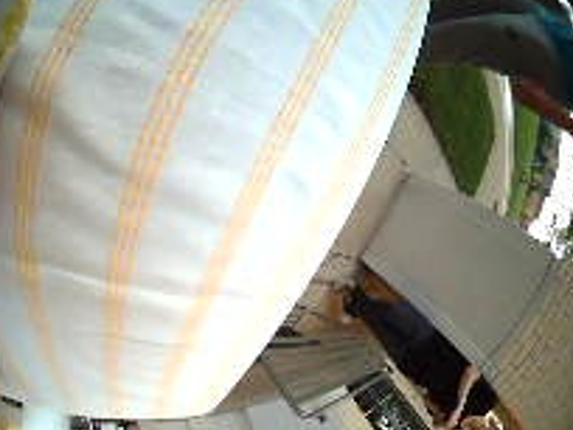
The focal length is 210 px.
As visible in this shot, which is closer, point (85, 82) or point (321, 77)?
point (85, 82)

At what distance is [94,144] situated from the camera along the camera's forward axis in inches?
2.83

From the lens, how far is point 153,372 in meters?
0.152

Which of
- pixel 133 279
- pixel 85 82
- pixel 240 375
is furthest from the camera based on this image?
pixel 240 375

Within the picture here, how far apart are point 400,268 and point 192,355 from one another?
5.055 feet

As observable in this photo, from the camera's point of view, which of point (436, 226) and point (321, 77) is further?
point (436, 226)

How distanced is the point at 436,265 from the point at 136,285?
157.9 centimetres

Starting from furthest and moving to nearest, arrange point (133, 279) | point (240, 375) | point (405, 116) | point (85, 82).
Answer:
point (405, 116) → point (240, 375) → point (133, 279) → point (85, 82)

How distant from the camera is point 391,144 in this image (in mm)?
1299

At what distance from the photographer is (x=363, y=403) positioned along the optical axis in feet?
11.824

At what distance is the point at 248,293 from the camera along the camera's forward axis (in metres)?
0.166

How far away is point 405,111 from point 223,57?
1555mm

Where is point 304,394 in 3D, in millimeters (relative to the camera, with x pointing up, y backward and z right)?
(-330, -315, 48)

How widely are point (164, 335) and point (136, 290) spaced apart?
0.057m

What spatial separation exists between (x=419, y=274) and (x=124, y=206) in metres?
1.600

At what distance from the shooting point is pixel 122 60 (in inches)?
2.51

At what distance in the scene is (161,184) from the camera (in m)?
0.098

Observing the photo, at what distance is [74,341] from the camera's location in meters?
0.096

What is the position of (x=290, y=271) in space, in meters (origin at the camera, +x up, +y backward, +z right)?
(-0.048, -0.180, 0.004)

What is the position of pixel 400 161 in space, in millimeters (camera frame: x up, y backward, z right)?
(377, -1414, 818)

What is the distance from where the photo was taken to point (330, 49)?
11.3 cm

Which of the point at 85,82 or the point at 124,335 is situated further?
the point at 124,335

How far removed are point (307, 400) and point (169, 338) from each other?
1.029 ft
